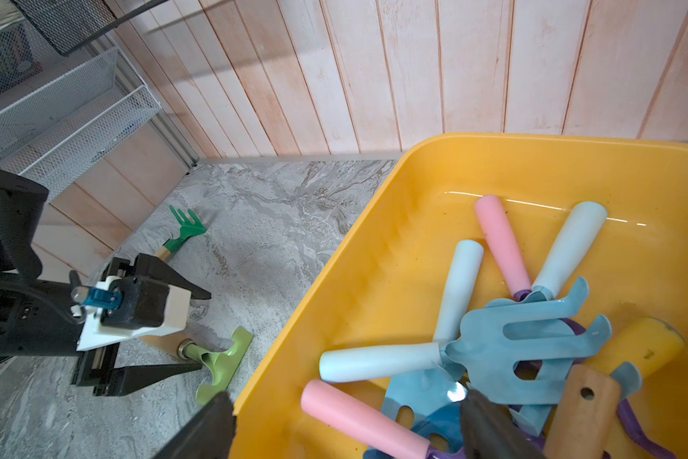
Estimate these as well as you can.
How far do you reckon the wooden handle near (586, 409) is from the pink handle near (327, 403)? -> 16.4 cm.
